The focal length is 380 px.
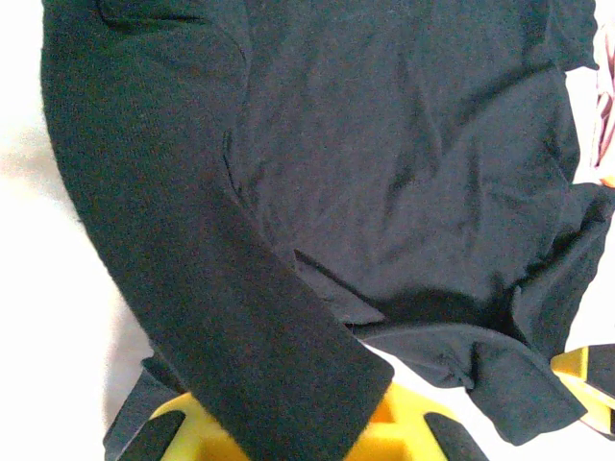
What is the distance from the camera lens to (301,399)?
0.221 ft

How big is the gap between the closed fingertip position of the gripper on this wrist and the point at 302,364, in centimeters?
1.8

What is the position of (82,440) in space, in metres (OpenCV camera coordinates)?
(-0.094, 0.089, 0.160)

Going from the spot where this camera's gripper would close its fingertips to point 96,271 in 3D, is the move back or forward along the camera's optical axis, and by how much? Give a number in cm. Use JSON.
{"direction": "forward", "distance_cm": 6.8}

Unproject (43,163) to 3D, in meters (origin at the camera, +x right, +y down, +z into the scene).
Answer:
(-0.103, -0.028, 0.150)

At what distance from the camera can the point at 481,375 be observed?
1.059 feet

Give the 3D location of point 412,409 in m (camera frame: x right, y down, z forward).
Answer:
(0.019, 0.030, 0.064)

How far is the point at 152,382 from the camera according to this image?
0.17 m

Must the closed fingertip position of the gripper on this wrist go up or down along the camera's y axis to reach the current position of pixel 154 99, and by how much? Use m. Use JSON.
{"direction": "up", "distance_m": 0.084}

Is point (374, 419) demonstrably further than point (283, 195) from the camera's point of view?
No

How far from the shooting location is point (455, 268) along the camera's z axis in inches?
12.68

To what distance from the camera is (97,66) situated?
0.463ft

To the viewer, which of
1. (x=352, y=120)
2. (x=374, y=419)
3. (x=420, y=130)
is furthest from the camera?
(x=420, y=130)

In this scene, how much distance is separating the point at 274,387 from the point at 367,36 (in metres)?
0.25

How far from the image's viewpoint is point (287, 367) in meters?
0.08

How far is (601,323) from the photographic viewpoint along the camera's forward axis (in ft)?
1.80

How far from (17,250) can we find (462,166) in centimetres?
31.3

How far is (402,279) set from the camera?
0.28m

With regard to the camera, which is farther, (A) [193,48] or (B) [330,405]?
(A) [193,48]

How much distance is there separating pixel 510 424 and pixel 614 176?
399 millimetres

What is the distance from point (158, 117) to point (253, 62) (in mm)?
88

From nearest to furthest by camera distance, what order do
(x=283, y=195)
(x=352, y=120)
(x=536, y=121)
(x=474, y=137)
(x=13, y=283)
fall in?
(x=13, y=283) < (x=283, y=195) < (x=352, y=120) < (x=474, y=137) < (x=536, y=121)

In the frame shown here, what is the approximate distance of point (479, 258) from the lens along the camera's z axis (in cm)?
34.1

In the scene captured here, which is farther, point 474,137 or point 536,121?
point 536,121

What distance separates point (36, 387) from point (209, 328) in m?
0.12

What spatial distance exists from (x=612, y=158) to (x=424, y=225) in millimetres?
406

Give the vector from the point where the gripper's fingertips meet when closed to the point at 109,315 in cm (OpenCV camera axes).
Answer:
(-8.5, 0.2, 7.1)
